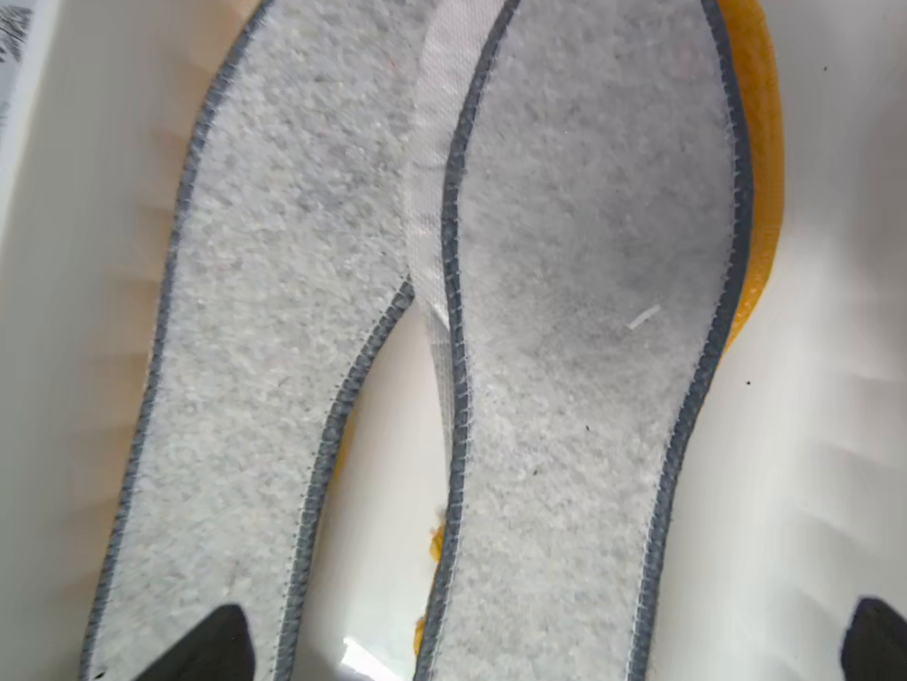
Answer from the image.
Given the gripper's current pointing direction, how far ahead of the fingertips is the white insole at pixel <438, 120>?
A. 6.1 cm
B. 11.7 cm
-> B
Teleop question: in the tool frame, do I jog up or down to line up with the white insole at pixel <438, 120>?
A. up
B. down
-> A
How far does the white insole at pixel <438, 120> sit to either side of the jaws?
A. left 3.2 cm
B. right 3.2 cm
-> A
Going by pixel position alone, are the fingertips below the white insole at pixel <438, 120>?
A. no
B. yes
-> B
